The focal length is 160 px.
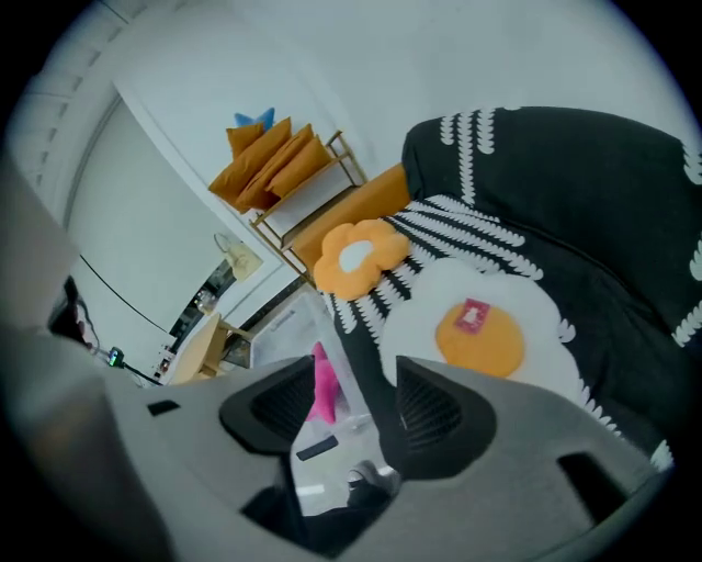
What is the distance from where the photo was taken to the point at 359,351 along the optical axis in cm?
37.1

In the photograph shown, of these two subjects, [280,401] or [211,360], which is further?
[211,360]

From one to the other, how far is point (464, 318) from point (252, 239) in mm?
1352

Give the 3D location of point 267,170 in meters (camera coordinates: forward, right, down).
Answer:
(0.704, -0.430, -0.538)

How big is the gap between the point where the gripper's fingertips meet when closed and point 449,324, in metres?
0.201

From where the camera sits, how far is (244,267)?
1266 mm

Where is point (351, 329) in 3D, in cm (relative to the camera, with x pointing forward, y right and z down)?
(42.7, -0.1, 14.1)

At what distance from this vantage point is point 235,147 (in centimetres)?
62.7

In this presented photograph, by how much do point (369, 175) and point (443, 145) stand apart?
0.718 m

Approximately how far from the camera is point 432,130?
40.8 centimetres

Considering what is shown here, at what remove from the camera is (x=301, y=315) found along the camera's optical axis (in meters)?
0.864

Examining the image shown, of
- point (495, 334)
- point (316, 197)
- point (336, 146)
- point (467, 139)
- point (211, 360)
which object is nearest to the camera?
point (495, 334)

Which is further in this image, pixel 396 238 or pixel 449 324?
pixel 396 238

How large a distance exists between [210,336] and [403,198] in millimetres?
1283

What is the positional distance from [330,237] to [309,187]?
2.422ft

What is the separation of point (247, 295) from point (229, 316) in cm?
32.6

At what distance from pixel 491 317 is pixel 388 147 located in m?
0.925

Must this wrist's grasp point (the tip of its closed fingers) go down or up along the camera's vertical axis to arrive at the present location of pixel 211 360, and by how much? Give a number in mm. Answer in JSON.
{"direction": "down", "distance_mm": 438}

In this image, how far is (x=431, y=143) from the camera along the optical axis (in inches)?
17.20

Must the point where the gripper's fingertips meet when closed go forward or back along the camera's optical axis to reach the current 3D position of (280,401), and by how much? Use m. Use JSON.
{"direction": "back", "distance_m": 0.045}

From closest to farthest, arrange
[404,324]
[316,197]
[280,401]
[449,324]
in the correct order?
1. [280,401]
2. [449,324]
3. [404,324]
4. [316,197]

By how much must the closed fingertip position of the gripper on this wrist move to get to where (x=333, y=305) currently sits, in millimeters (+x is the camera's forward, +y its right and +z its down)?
(431, -52, 43)

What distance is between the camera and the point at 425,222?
0.527m

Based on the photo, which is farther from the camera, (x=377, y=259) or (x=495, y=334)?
(x=377, y=259)

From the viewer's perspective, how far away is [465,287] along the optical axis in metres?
0.247

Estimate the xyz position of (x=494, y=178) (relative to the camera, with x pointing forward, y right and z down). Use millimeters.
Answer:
(317, 374, -258)

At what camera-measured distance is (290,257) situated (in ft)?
4.306
